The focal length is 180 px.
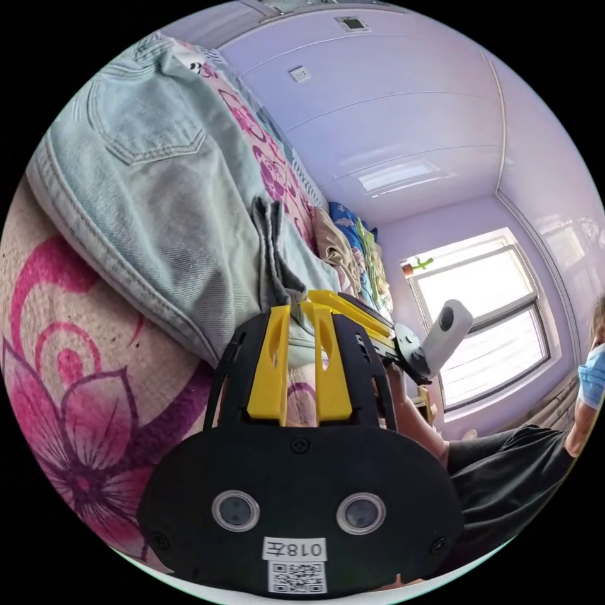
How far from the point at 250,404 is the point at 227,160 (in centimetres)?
30.3

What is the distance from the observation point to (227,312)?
124 mm

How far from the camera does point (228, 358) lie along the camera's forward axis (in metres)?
0.081

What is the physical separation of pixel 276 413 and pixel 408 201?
244.8 cm

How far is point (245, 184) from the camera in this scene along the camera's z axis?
0.767 feet

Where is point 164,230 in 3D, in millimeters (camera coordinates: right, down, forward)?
(-98, -53, 94)

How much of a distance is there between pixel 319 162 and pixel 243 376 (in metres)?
1.825

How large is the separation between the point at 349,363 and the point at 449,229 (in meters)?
2.521

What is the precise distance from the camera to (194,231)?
0.359ft

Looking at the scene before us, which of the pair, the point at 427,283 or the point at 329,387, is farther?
the point at 427,283

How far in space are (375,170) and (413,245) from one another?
3.090 ft

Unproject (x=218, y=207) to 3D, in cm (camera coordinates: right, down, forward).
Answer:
(-9.7, -11.3, 16.8)

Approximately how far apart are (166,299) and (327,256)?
0.571m

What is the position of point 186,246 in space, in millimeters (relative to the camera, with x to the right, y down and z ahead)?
(-82, -43, 104)

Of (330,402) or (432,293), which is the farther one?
(432,293)

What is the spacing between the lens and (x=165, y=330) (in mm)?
112

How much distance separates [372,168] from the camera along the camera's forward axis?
1.348 meters

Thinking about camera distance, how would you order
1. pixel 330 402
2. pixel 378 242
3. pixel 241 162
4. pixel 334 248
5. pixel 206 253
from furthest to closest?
pixel 378 242 → pixel 334 248 → pixel 241 162 → pixel 206 253 → pixel 330 402

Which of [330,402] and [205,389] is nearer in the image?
[330,402]

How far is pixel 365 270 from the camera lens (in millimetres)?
1265

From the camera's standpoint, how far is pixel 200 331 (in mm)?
110

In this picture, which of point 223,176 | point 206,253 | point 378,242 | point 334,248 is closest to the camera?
point 206,253

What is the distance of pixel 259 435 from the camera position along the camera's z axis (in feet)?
0.159
